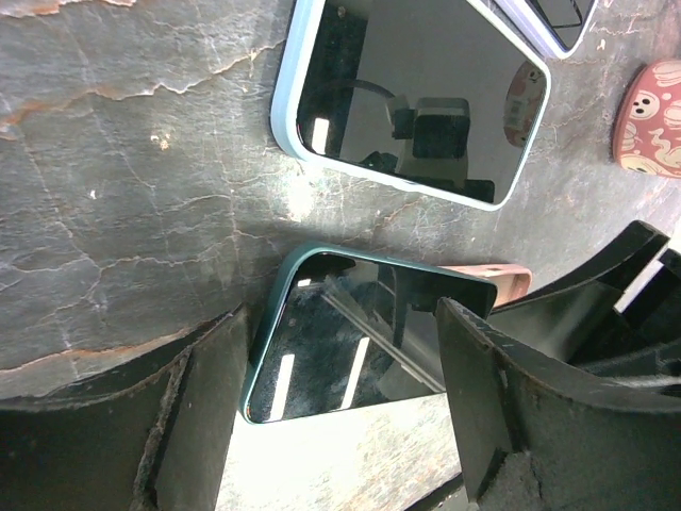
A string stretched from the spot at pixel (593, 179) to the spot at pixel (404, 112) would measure 10.0 in.
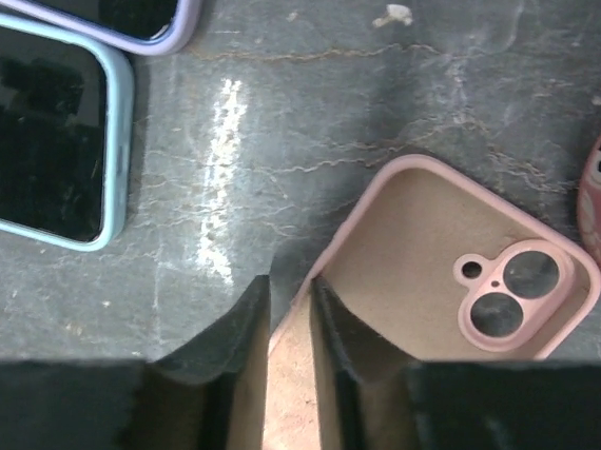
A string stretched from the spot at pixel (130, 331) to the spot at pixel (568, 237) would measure 6.8 in.
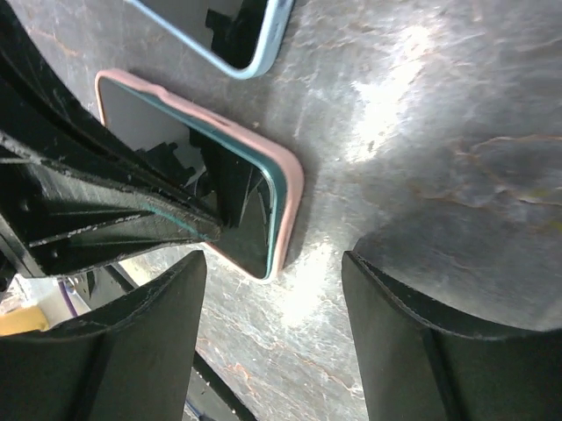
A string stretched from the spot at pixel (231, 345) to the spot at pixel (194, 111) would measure 6.6 in.
